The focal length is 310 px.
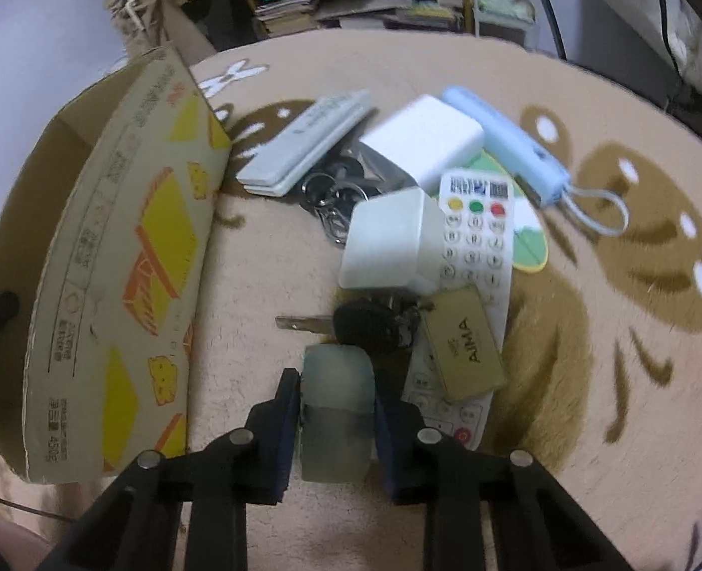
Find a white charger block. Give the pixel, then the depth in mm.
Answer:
[425, 136], 170 mm

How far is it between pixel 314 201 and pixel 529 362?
0.16 m

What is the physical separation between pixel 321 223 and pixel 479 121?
0.13 metres

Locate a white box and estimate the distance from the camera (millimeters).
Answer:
(385, 242), 152 millimeters

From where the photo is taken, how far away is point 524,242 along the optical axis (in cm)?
16.4

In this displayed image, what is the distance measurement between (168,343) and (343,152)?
170 millimetres

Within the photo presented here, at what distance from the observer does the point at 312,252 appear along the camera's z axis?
185 mm

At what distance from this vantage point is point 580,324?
14.1cm

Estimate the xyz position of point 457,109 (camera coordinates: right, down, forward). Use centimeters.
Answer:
(7.9, -12.9, 19.0)

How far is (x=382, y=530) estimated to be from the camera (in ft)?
0.40

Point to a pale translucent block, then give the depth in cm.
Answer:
(337, 417), 10.4 cm

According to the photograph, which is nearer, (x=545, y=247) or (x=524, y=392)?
(x=524, y=392)

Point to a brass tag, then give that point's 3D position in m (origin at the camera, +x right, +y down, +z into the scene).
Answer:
(465, 349), at (0.053, 0.029, 0.134)

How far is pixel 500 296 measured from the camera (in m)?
0.14

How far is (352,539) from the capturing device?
12.2 centimetres

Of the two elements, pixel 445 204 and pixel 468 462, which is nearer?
pixel 468 462

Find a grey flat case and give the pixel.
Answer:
(304, 141)

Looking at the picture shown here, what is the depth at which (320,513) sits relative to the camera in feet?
0.43

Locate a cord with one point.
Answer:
(626, 213)

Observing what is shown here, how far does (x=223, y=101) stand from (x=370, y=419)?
0.33 m

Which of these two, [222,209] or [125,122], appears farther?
[222,209]

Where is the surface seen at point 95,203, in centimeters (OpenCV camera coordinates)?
(-10.5, -3.6, 9.3)

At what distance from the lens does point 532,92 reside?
0.21m
